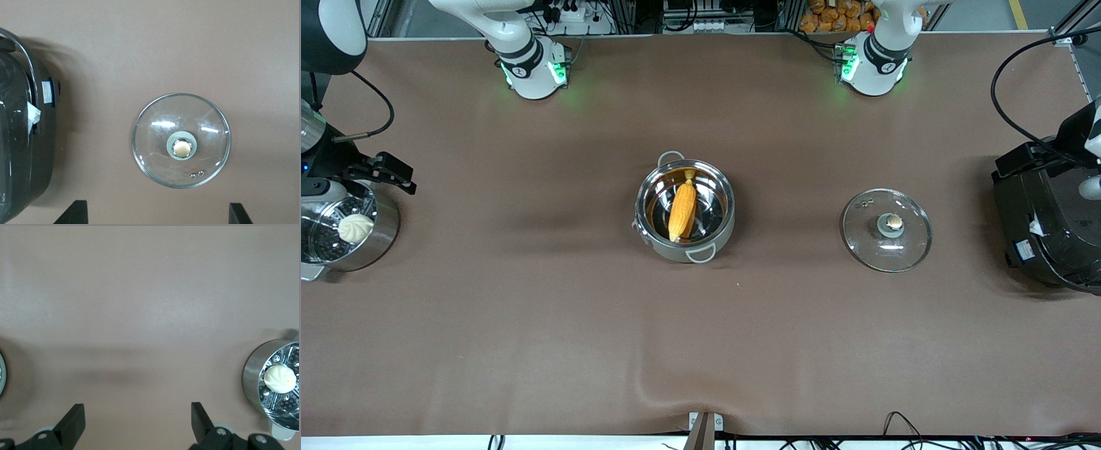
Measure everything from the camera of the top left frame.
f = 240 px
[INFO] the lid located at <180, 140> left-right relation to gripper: right
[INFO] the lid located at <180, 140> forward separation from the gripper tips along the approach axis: 379 millimeters
